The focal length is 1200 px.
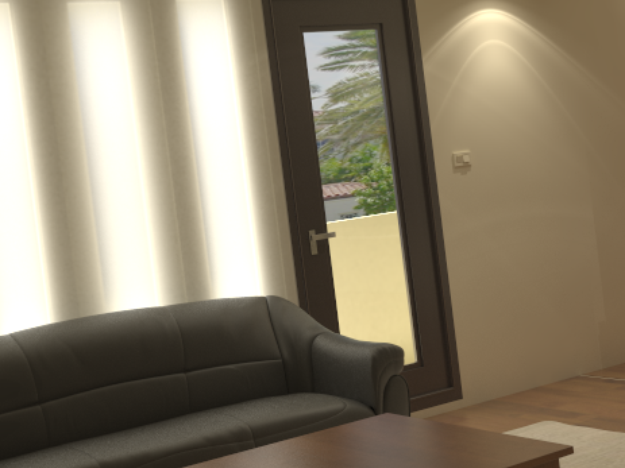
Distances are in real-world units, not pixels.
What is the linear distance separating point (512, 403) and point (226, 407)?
2.13m

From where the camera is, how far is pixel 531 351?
718cm

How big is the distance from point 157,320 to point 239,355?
0.42 m

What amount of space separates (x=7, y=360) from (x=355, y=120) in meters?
2.42

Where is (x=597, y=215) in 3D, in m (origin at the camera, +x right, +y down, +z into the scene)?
(1.80, -0.12, 7.49)

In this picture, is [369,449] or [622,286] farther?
[622,286]

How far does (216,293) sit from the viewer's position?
6076 millimetres

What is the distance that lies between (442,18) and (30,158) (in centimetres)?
258

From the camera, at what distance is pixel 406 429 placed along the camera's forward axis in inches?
172

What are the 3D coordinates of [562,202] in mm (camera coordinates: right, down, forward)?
(1548, -192, 7336)

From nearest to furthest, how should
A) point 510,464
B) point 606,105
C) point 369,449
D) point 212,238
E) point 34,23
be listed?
point 510,464 → point 369,449 → point 34,23 → point 212,238 → point 606,105

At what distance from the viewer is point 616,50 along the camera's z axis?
300 inches

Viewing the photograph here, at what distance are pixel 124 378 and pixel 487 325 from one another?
2.48m

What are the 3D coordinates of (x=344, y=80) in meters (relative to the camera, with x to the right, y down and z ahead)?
(0.18, -0.85, 6.59)

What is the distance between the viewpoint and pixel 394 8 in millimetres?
6735

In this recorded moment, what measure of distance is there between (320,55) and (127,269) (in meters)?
1.62

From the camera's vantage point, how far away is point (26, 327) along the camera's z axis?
5.58 meters

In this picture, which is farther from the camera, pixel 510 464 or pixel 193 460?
pixel 193 460

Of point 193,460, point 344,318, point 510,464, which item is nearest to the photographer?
point 510,464

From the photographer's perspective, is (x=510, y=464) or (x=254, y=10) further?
(x=254, y=10)

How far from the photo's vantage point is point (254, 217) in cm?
620

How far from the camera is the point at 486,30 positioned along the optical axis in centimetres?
705

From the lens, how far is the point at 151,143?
5.91m
